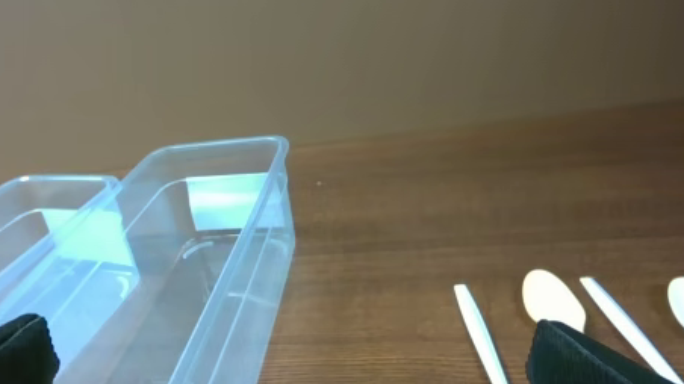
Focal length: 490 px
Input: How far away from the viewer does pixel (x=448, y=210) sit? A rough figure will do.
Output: approx. 464 millimeters
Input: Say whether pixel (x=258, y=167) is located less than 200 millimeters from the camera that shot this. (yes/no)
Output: no
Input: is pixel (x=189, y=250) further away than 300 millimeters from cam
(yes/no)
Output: yes
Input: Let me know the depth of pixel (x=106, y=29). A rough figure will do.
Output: approx. 553 millimeters
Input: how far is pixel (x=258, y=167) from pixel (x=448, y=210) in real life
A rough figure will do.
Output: approx. 179 millimeters
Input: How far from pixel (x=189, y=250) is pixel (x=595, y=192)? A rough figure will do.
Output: approx. 373 millimeters
